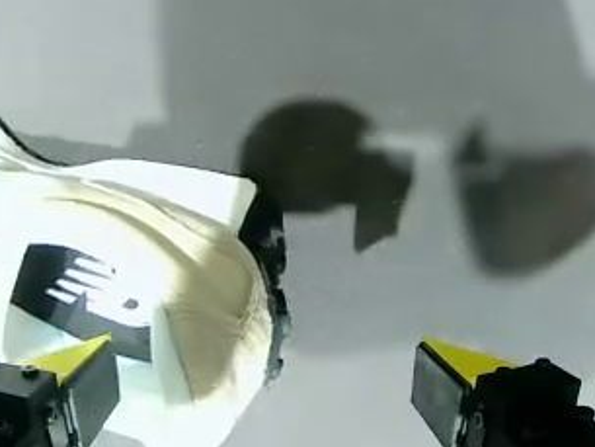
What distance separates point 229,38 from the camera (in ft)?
0.564

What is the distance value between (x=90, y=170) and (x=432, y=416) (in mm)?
176

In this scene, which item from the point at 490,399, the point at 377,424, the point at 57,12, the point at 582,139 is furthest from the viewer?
the point at 377,424

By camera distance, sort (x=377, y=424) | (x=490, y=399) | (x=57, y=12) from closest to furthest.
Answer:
(x=490, y=399) < (x=57, y=12) < (x=377, y=424)

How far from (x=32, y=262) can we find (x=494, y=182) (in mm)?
227

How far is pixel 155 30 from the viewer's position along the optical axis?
0.552 ft

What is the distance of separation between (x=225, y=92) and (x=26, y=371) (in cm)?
14.3

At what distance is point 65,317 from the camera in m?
0.159

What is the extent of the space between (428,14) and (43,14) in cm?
19.2

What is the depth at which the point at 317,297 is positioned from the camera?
0.211 m

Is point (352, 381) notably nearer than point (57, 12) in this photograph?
No

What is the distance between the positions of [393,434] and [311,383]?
0.247 ft

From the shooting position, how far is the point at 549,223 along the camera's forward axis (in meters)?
0.207

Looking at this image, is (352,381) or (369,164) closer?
(369,164)

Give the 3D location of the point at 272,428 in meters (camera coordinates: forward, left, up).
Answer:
(0.237, 0.015, -0.129)

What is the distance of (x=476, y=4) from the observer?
17.1cm

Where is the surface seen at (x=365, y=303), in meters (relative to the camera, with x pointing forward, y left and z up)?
(0.213, -0.036, -0.042)

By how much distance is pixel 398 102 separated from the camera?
184 mm

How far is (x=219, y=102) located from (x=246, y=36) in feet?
0.109

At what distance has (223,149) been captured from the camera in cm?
18.7

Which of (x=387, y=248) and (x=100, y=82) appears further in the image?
(x=387, y=248)

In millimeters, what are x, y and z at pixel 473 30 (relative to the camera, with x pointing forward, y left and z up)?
(175, -88, 94)

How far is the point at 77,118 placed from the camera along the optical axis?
0.178 meters
